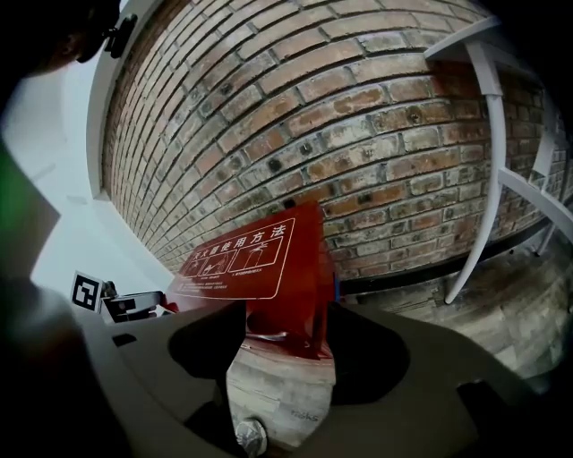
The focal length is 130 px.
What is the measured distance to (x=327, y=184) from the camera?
0.32 meters

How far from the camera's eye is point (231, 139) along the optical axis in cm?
29.8

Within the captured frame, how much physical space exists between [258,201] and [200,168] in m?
0.22

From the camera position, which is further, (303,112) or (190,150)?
(190,150)

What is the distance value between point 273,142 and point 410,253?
0.55 m

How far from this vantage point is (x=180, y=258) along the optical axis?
79.7cm

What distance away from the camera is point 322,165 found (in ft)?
0.97

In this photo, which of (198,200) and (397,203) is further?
(198,200)

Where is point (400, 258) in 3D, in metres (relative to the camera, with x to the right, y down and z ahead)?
(0.410, 0.092, 0.394)

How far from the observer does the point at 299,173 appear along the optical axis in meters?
0.32

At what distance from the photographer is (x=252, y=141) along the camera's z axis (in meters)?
0.29

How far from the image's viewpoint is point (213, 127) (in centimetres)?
28.2

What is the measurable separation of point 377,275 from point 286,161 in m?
0.53

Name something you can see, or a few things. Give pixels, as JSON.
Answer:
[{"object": "lid", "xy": [242, 252]}]

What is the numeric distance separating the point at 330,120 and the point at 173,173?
537 millimetres

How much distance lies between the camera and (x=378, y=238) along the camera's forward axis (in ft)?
1.22

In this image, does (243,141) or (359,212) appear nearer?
(243,141)

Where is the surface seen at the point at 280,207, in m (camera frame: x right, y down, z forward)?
(-0.015, -0.071, 0.392)
